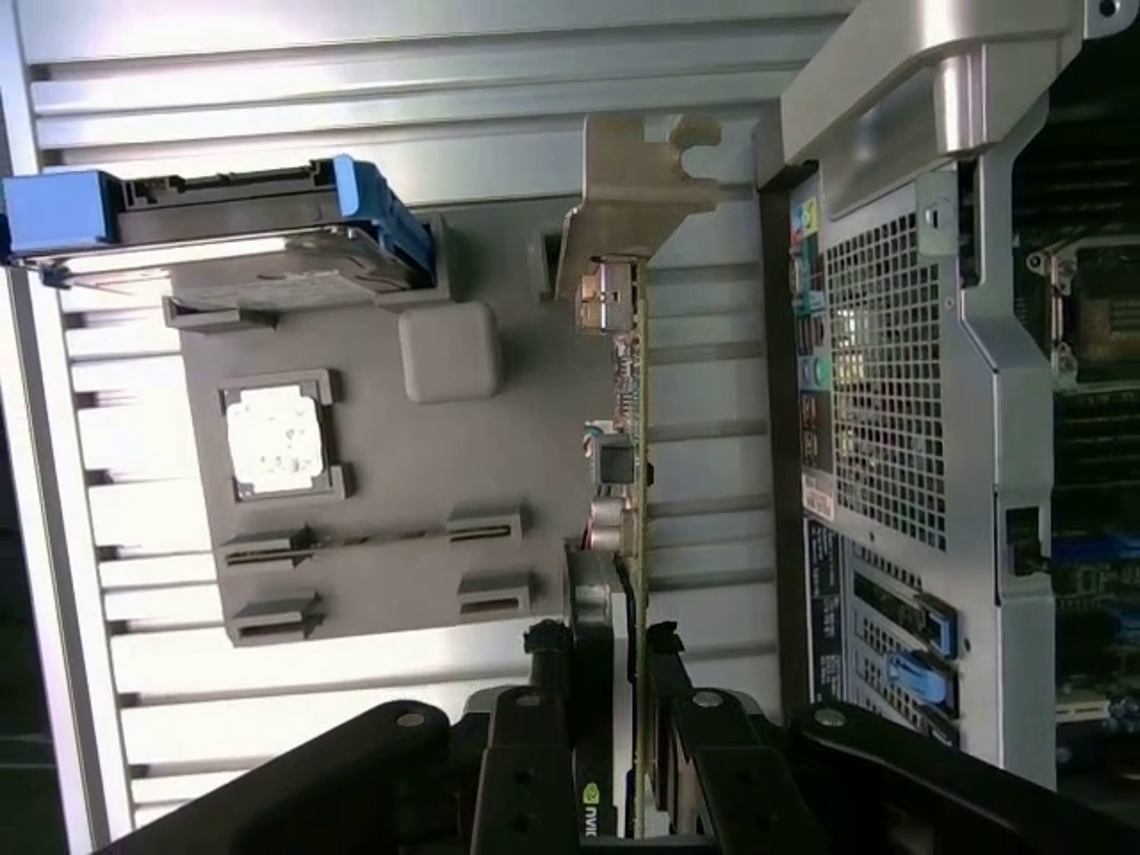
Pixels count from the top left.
need width of the square processor socket at (275, 414) 47 mm
Estimate how far from the lens the square processor socket at (275, 414) is. 336 mm
